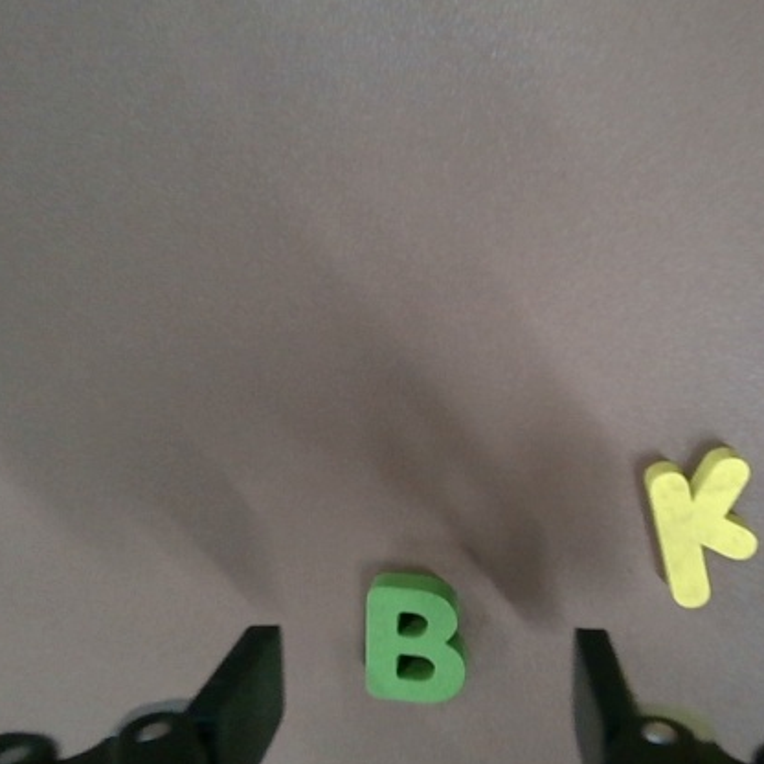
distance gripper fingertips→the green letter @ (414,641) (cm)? ~1.2 centimetres
